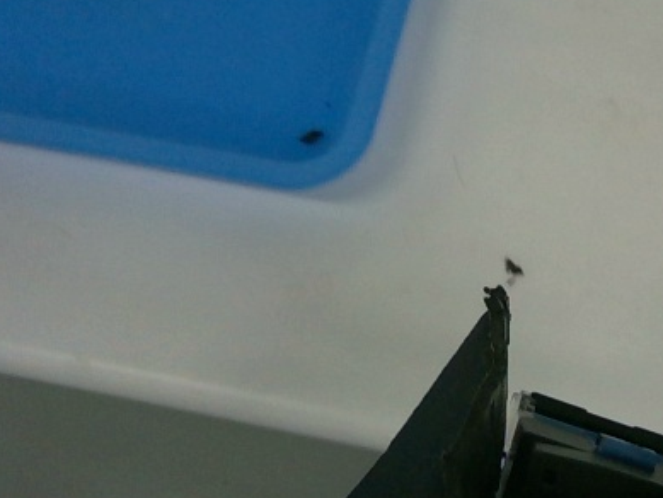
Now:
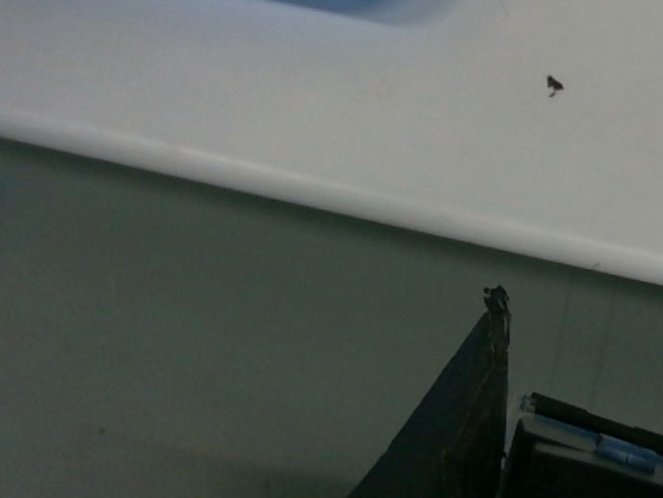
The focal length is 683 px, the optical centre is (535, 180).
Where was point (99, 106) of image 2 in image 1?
[2, 314]
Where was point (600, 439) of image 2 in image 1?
on the gripper
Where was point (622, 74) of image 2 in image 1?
[590, 250]
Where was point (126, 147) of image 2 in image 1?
[31, 363]
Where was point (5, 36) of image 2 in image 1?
out of view
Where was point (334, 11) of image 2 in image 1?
[272, 186]
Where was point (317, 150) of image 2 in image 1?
[247, 360]
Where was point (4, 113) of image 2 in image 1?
out of view
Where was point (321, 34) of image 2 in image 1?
[256, 216]
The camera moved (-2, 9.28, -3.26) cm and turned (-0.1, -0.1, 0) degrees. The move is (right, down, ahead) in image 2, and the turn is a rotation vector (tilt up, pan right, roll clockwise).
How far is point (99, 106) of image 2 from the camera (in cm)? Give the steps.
In image 1: (2, 314)
Lens distortion: small
With the camera's turn undone = (2, 314) rotated by (0.1, 0.1, 0) degrees = (4, 313)
Shift in y = 313 - 106 = 207 px
Pixels from centre = 313 - 180 = 133 px
Depth = (focal length * move down - pixels from centre * move ahead) / shift = (683 * 9.28 - 133 * (-3.26)) / 207 = (6338.24 - (-433.58)) / 207 = 6771.82 / 207 = 32.7 cm
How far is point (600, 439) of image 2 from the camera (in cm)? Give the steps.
In image 1: it moves with the camera, so can't triangulate
Depth: about 9.3 cm
